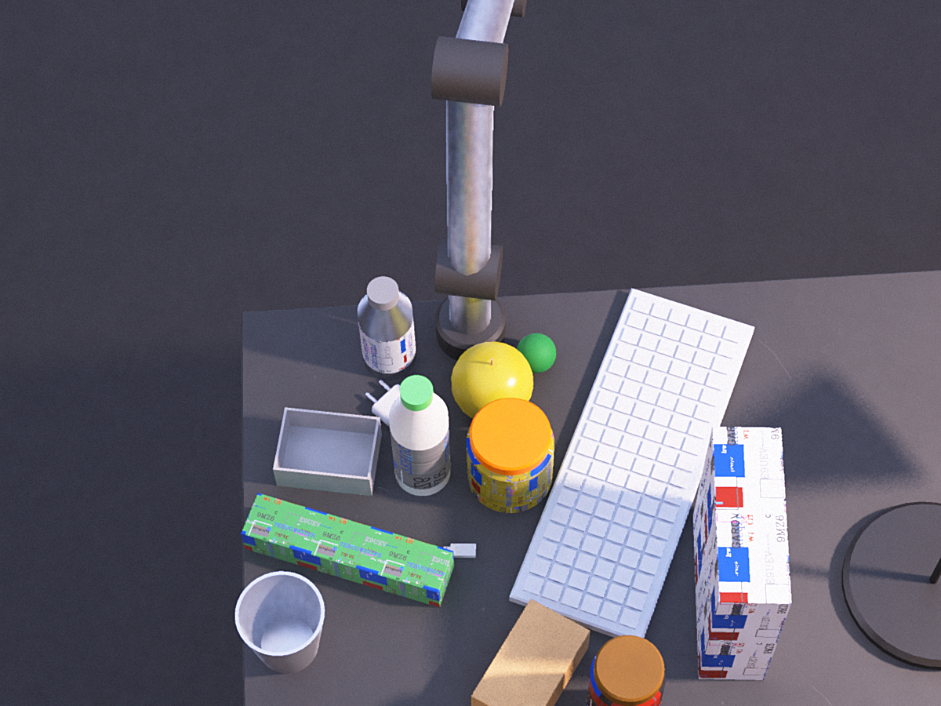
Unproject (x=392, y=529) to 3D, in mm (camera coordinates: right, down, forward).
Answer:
(-75, 170, 1863)

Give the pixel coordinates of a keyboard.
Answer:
(633, 466)

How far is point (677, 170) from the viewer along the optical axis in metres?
2.95

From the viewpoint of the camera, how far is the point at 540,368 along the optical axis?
1919mm

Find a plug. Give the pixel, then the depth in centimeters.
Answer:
(463, 550), 184.5 centimeters

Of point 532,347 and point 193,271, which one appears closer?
point 532,347

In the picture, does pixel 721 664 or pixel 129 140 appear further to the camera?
pixel 129 140

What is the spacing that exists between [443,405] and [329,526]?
16.1 centimetres

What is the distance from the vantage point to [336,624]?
181.7 centimetres

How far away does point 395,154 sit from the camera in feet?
9.74

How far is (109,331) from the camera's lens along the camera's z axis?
2827 mm

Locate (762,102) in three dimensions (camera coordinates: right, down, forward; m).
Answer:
(0.453, -0.388, 3.009)

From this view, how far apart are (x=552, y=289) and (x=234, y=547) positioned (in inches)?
23.69

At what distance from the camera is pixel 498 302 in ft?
6.38

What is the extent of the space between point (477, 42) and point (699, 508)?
49.0 centimetres

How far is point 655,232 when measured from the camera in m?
2.90

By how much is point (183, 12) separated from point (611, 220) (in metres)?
0.78

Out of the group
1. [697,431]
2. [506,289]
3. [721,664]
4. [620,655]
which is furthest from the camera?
[506,289]

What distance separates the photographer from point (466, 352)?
1888 millimetres
